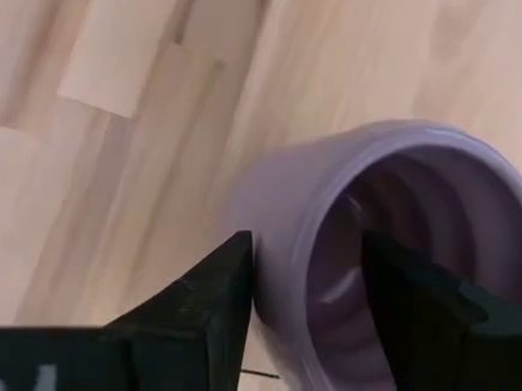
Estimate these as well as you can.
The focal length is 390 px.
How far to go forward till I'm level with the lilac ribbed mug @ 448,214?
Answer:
2.3 cm
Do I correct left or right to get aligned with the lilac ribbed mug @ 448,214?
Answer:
right
